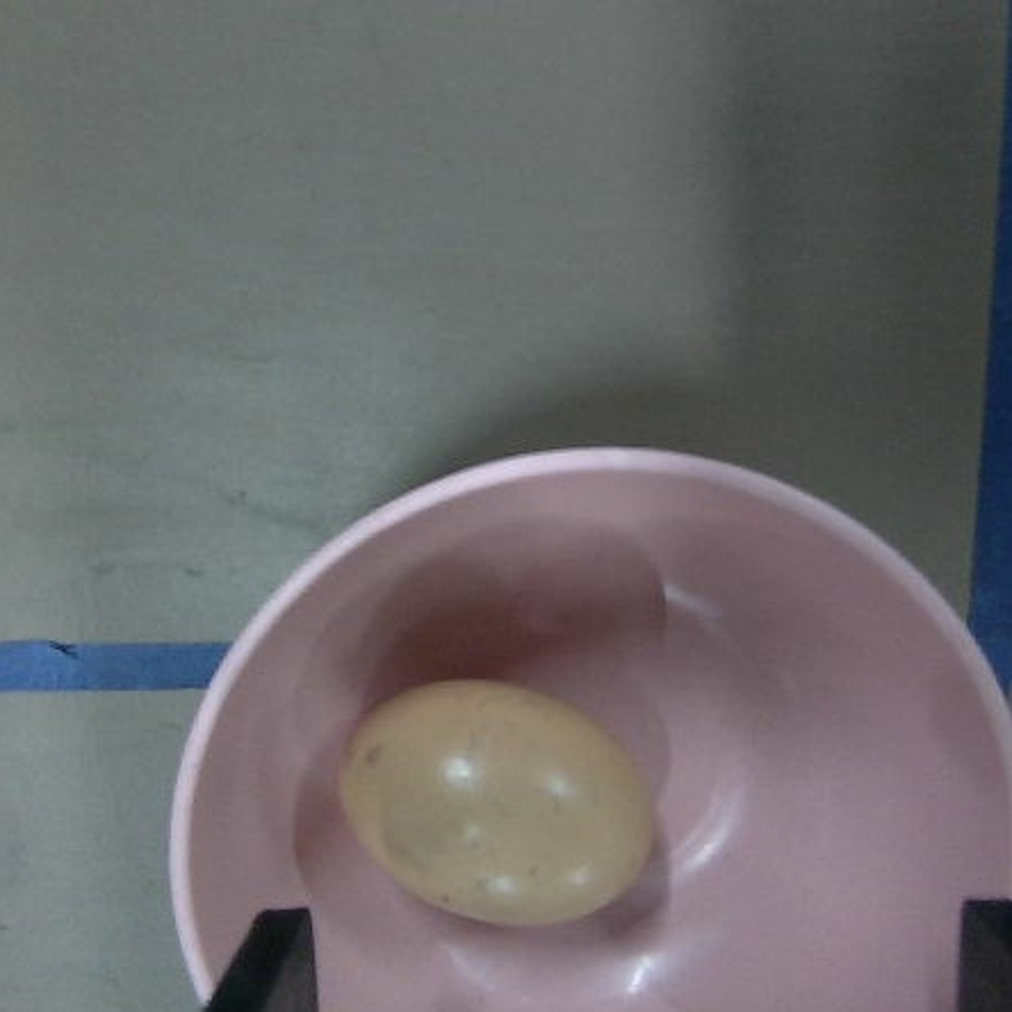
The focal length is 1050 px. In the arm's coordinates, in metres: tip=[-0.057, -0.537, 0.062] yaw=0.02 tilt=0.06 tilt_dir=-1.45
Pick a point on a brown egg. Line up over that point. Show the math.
Brown egg: pixel (502, 808)
Where the gripper would land: (614, 846)
Error right in the image ≈ -0.020 m
Error up in the image ≈ 0.008 m
Image right, in the arm's axes = (cos(yaw), sin(yaw)) = (cos(0.02), sin(0.02)) = (1.000, 0.020)
Image up, in the arm's axes = (-sin(yaw), cos(yaw)) = (-0.020, 1.000)
Move = error right × image right + error up × image up = -0.020 × (1.000, 0.020) + 0.008 × (-0.020, 1.000) = (-0.020, 0.008) m
Goal = tip + move = (-0.057, -0.537) + (-0.020, 0.008) = (-0.077, -0.529) m
Length of the move = √((-0.020)² + 0.008²) = 0.022 m
Lined up to begin with (within 0.02 m)? 0.022 ≥ 0.02, so no
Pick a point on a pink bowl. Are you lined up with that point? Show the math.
Pink bowl: pixel (805, 705)
Where the gripper would land: (614, 846)
Error right in the image ≈ 0.037 m
Error up in the image ≈ 0.020 m
Image right, in the arm's axes = (cos(yaw), sin(yaw)) = (cos(0.02), sin(0.02)) = (1.000, 0.020)
Image up, in the arm's axes = (-sin(yaw), cos(yaw)) = (-0.020, 1.000)
Move = error right × image right + error up × image up = 0.037 × (1.000, 0.020) + 0.020 × (-0.020, 1.000) = (0.037, 0.021) m
Goal = tip + move = (-0.057, -0.537) + (0.037, 0.021) = (-0.020, -0.516) m
Length of the move = √(0.037² + 0.021²) = 0.043 m
Lined up (within 0.02 m)? 0.043 ≥ 0.02, so no
